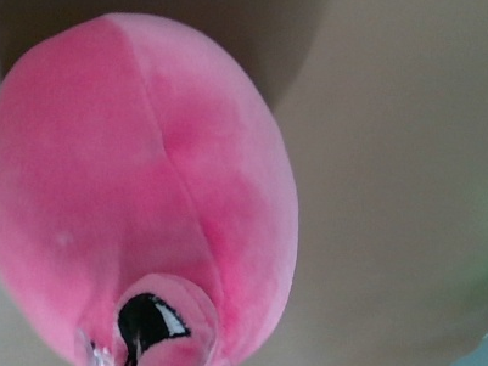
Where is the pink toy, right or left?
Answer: left
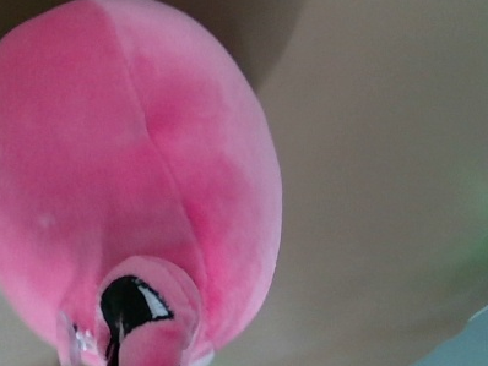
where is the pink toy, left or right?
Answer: left
